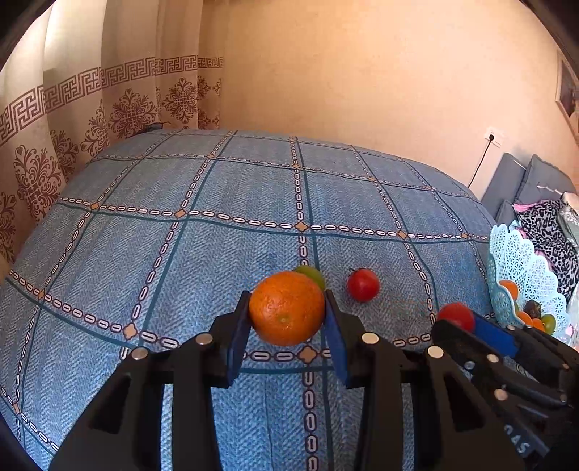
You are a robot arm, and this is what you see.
Input: Any idea how wide the orange located at (286, 303) is, in cm?
Output: About 3.7 cm across.
Input: Range to the orange located at (286, 303), in cm?
Output: Around 9.7 cm.
